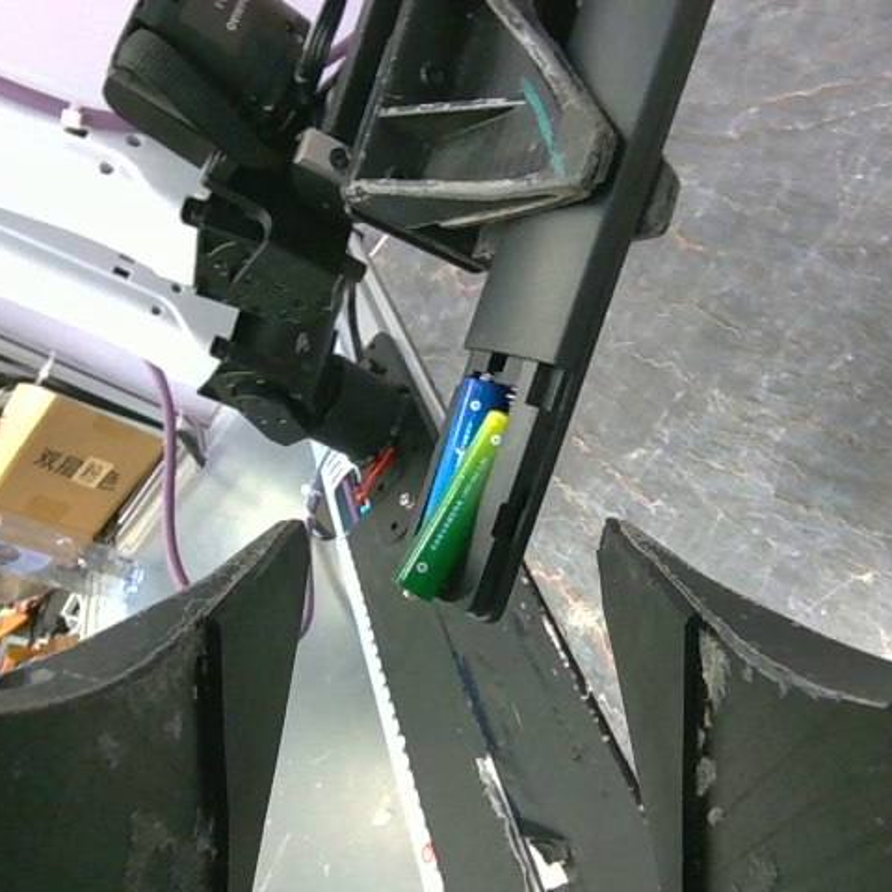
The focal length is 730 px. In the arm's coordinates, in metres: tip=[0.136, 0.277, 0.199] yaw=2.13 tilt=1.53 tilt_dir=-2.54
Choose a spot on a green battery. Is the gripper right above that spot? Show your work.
Green battery: pixel (441, 539)
Spot straight below the gripper: (457, 539)
Error right in the image ≈ -0.003 m
Error up in the image ≈ 0.001 m
Image right, in the arm's axes = (cos(yaw), sin(yaw)) = (cos(2.13), sin(2.13)) = (-0.531, 0.848)
Image up, in the arm's axes = (-sin(yaw), cos(yaw)) = (-0.848, -0.531)
Move = error right × image right + error up × image up = -0.003 × (-0.531, 0.848) + 0.001 × (-0.848, -0.531) = (0.001, -0.003) m
Goal = tip + move = (0.136, 0.277) + (0.001, -0.003) = (0.137, 0.274) m
Distance to move = √(0.001² + (-0.003)²) = 0.003 m
Lined up (within 0.02 m)? 0.003 < 0.02, so yes
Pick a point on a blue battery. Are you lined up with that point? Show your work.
Blue battery: pixel (478, 398)
Spot straight below the gripper: (457, 539)
Error right in the image ≈ 0.009 m
Error up in the image ≈ 0.031 m
Image right, in the arm's axes = (cos(yaw), sin(yaw)) = (cos(2.13), sin(2.13)) = (-0.531, 0.848)
Image up, in the arm's axes = (-sin(yaw), cos(yaw)) = (-0.848, -0.531)
Move = error right × image right + error up × image up = 0.009 × (-0.531, 0.848) + 0.031 × (-0.848, -0.531) = (-0.031, -0.009) m
Goal = tip + move = (0.136, 0.277) + (-0.031, -0.009) = (0.105, 0.268) m
Distance to move = √((-0.031)² + (-0.009)²) = 0.032 m
Lined up (within 0.02 m)? 0.032 ≥ 0.02, so no
